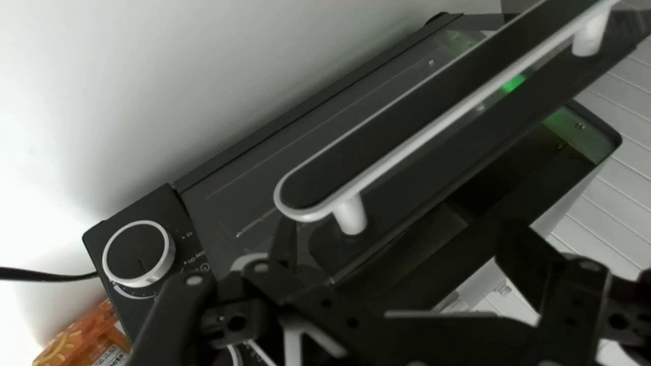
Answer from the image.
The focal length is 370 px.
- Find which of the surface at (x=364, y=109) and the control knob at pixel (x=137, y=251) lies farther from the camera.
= surface at (x=364, y=109)
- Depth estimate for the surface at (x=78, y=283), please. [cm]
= 31.3
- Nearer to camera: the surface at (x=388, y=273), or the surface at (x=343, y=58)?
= surface at (x=343, y=58)
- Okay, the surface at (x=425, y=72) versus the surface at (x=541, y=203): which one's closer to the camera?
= surface at (x=541, y=203)
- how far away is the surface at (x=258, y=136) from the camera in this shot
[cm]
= 30.4
